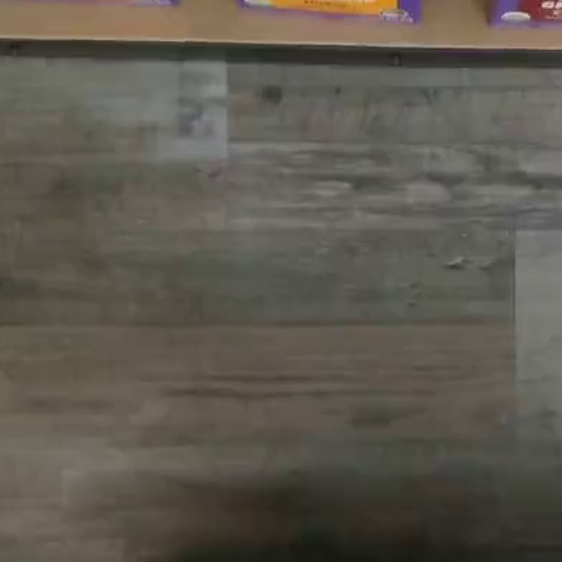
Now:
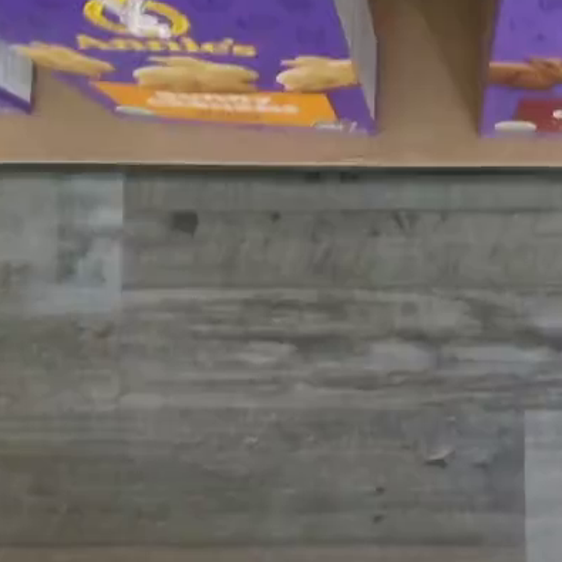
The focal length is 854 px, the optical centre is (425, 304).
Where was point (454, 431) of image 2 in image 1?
[466, 245]
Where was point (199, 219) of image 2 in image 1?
[283, 92]
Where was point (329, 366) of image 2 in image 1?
[377, 198]
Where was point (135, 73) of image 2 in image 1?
out of view
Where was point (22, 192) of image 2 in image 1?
[152, 70]
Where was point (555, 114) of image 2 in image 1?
[543, 5]
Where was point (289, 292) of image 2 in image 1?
[348, 145]
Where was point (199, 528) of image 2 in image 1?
[285, 313]
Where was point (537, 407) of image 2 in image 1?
[524, 228]
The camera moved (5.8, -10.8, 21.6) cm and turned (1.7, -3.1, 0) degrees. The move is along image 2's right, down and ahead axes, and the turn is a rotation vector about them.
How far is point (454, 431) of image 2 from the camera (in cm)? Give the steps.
Match in image 1: (466, 245)
Lens distortion: small
With the camera's turn undone = (466, 245) rotated by (-1.7, 3.1, 0) degrees = (512, 270)
Disparity in y = 270 - 431 = -161 px
Pixels from centre = 270 - 304 = -34 px
Depth = (focal length * move down - pixels from centre * move ahead) / disparity = (854 * (-10.8) - (-34) * 21.6) / (-161) = (-9223.2 - (-734.4)) / (-161) = -8488.8 / (-161) = 52.7 cm
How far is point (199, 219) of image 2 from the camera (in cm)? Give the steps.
Match in image 1: (283, 92)
Lens distortion: small
With the camera's turn undone = (283, 92) rotated by (-1.7, 3.1, 0) degrees = (331, 120)
Disparity in x = 331 - 199 = 132 px
Pixels from centre = 331 - 425 = -94 px
Depth = (focal length * move right - pixels from centre * move ahead) / disparity = (854 * 5.8 - (-94) * 21.6) / 132 = (4953.2 - (-2030.4)) / 132 = 6983.6 / 132 = 52.9 cm
